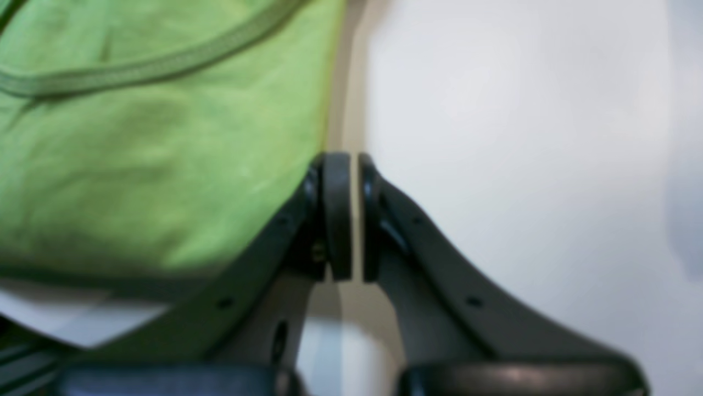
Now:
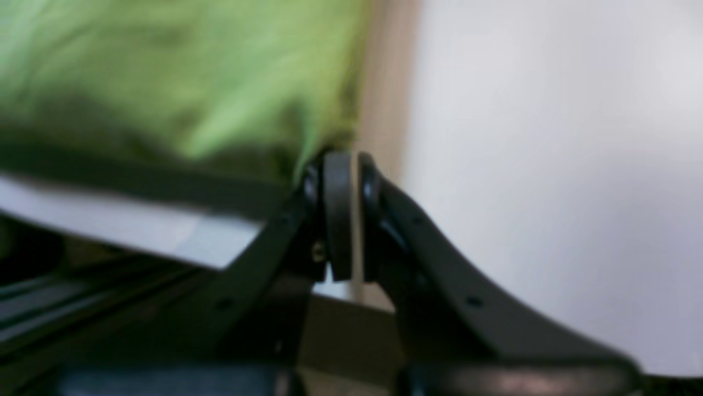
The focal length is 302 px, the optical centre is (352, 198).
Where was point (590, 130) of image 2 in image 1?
[498, 228]
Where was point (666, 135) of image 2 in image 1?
[561, 231]
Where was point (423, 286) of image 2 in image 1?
on the gripper
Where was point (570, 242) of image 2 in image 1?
hidden
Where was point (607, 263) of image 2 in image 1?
hidden
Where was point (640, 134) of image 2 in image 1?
[539, 231]
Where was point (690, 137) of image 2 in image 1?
[581, 232]
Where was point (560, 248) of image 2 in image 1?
hidden
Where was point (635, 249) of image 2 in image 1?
hidden
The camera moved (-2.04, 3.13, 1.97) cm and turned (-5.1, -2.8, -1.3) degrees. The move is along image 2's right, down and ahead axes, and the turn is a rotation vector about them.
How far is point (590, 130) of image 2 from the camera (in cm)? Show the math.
In image 1: (498, 228)
Lens distortion: small
Corrected for the turn = (498, 228) rotated by (5.1, 2.8, 1.3) degrees = (515, 205)
Shift in x = 515 - 590 = -75 px
Pixels from centre = 515 - 352 = 163 px
Depth = (focal length × move right - pixels from centre × move ahead) / shift = (302 × (-2.04) - 163 × 1.97) / (-75) = (-616.08 - 321.11) / (-75) = -937.19 / (-75) = 12.5 cm
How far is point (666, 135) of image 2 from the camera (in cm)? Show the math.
In image 1: (561, 231)
Lens distortion: small
Corrected for the turn = (561, 231) rotated by (5.1, 2.8, 1.3) degrees = (582, 210)
Shift in x = 582 - 666 = -84 px
Pixels from centre = 582 - 352 = 230 px
Depth = (focal length × move right - pixels from centre × move ahead) / shift = (302 × (-2.04) - 230 × 1.97) / (-84) = (-616.08 - 453.1) / (-84) = -1069.18 / (-84) = 12.7 cm
